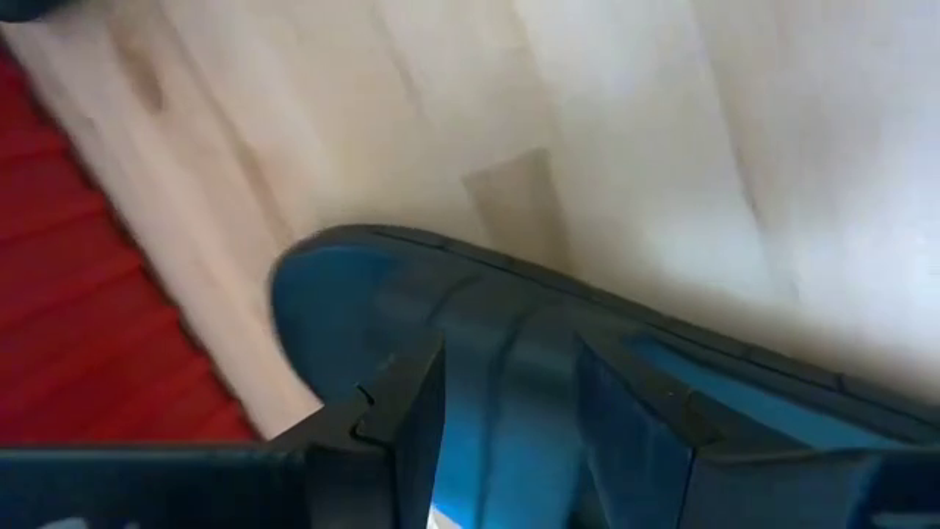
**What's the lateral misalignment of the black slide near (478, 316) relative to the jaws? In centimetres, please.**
Just about 0.9 centimetres to the left.

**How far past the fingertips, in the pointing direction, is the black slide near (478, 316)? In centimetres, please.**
3.7 centimetres or so.

